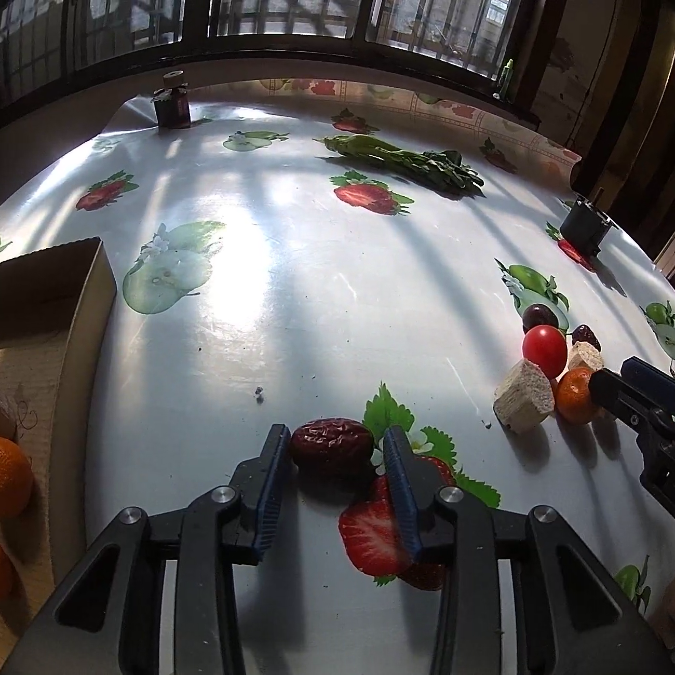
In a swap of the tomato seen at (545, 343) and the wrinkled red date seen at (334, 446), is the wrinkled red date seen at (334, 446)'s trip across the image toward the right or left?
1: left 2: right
2
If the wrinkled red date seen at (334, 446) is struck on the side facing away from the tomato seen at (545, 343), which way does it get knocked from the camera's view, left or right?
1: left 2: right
2
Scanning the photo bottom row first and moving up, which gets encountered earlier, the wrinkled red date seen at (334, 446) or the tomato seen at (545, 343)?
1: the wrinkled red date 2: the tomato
1
